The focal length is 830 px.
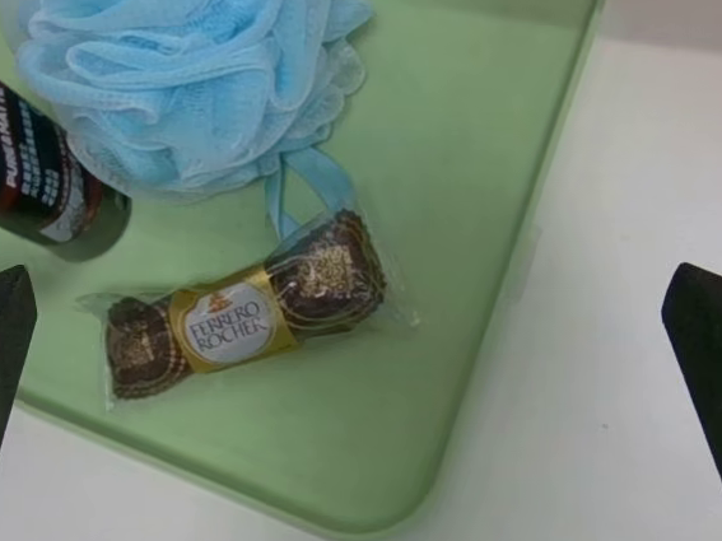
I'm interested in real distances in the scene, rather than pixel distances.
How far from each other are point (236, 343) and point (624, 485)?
15.0cm

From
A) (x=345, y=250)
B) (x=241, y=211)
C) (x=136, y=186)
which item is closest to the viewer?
(x=345, y=250)

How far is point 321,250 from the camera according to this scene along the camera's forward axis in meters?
0.314

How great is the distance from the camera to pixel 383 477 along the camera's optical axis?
315 mm

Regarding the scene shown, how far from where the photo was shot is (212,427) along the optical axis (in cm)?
33.6

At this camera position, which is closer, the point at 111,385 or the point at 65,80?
the point at 65,80

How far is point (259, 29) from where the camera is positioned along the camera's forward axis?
11.59 inches

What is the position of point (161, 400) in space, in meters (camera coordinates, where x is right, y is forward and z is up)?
(-0.086, 0.345, -0.056)

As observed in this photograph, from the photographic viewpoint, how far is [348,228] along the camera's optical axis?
1.043 ft

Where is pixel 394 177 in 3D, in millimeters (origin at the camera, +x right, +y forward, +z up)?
(13, 353, 38)

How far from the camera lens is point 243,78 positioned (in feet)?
0.974

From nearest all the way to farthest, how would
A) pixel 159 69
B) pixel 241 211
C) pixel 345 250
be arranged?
1. pixel 159 69
2. pixel 345 250
3. pixel 241 211

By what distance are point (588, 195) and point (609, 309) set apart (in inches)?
1.84

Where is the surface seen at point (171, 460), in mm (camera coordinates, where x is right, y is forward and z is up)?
(-80, 336, -80)

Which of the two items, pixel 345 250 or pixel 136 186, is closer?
pixel 345 250

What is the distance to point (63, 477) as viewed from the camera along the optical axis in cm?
34.7

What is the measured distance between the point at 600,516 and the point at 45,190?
0.240 metres

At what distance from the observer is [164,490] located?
0.335 m

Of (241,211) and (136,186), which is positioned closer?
(136,186)

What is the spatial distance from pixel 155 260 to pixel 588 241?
0.183 m

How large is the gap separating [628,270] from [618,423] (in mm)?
58

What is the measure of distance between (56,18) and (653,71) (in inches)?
9.05

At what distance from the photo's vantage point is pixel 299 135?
1.102 ft
